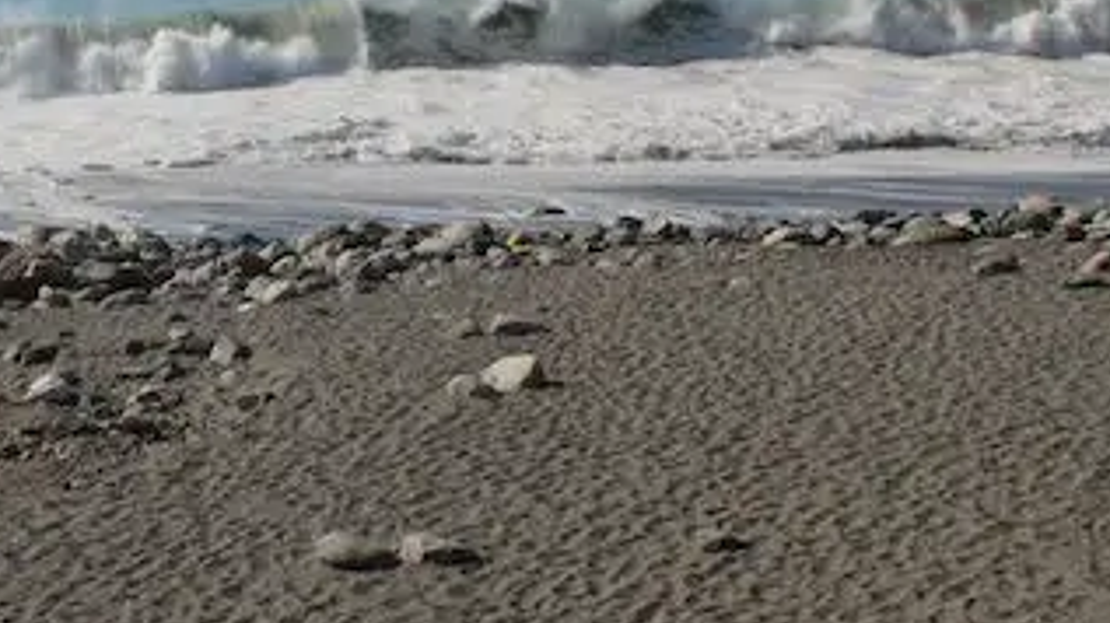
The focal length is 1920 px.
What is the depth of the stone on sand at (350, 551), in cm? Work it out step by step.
Endpoints: (313, 549), (398, 555)
Physical size ≈ 38.4 cm
Size in the image = √((398 − 313)² + (555 − 549)²) = 85 px
Distance from the camera = focal length × physical size ÷ size in the image = 1920 × 38.4 ÷ 85 = 867.4 cm
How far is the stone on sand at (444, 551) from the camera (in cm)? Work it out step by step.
Endpoints: (396, 552), (479, 553)
Physical size ≈ 37.6 cm
Size in the image = √((479 − 396)² + (553 − 552)²) = 83 px
Distance from the camera = focal length × physical size ÷ size in the image = 1920 × 37.6 ÷ 83 = 869.8 cm
